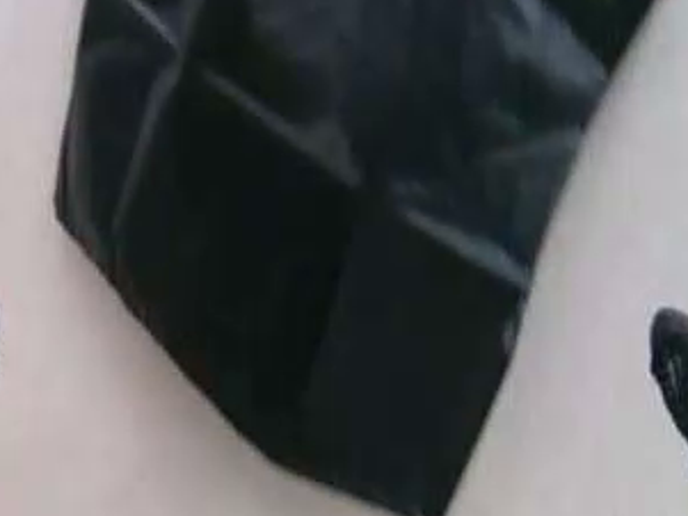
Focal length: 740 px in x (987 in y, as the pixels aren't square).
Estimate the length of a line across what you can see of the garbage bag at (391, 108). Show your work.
Real span ≈ 28.3 cm
Edges: (79, 49), (578, 144)
Span in pixels = √((578 - 79)² + (144 - 49)²) = 508 px
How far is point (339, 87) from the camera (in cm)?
34.7
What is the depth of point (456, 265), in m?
0.352
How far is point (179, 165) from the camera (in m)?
0.405
